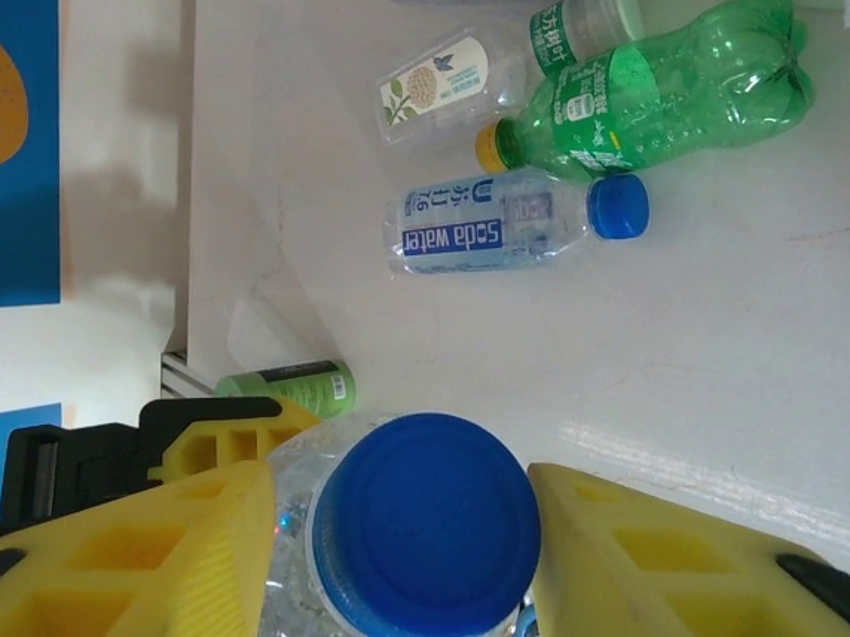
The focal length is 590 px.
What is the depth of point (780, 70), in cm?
22.9
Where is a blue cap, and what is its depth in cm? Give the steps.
Location: (618, 207)
Edge pixels: (614, 175), (622, 237)
Span in the image = sqrt((622 - 614)**2 + (237 - 175)**2) = 63 px
Actual span ~ 3.1 cm
Distance from the camera = focal length * actual span / span in the image = 590 * 3.1 / 63 = 29.0 cm
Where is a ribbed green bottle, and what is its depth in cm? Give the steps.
Location: (663, 88)
Edge pixels: (631, 42), (678, 156)
Span in the image = sqrt((678 - 631)**2 + (156 - 42)**2) = 123 px
Actual span ~ 5.6 cm
Distance from the camera = focal length * actual span / span in the image = 590 * 5.6 / 123 = 26.9 cm
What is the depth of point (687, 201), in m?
0.30
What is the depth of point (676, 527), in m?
0.07
